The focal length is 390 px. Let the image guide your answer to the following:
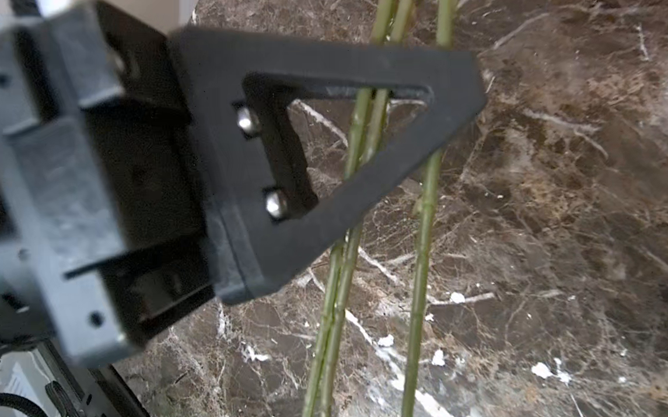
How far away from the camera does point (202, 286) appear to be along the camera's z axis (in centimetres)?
10.7

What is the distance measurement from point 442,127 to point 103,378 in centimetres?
45.1

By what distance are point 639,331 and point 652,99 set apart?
0.130 metres

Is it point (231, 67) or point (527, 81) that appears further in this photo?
point (527, 81)

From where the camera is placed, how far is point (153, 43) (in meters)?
0.099

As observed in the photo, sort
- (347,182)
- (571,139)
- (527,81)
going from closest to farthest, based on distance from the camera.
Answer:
1. (347,182)
2. (571,139)
3. (527,81)

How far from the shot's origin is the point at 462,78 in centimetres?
10.8

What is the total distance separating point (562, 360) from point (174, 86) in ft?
0.763

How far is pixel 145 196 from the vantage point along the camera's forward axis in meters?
0.090

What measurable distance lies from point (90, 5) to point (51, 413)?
48.2cm

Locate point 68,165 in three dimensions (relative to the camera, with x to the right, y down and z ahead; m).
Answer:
(-0.051, -0.007, 0.082)

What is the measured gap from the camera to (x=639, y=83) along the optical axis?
228mm

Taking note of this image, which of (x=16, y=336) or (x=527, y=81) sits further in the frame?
(x=527, y=81)

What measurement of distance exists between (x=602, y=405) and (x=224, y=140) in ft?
0.758

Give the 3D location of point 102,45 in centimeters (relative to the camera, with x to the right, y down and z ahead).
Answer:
(-4.4, -2.9, 8.2)

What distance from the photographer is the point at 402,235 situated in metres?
0.288

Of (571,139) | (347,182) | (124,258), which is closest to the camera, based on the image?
(124,258)

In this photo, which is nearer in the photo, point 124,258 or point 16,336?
point 124,258

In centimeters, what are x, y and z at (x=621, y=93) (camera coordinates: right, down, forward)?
(18.1, -6.7, 23.2)

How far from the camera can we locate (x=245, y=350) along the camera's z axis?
339 mm

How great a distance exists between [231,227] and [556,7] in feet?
0.926

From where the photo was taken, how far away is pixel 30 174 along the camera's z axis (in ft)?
0.273

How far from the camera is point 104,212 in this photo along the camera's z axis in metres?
0.082
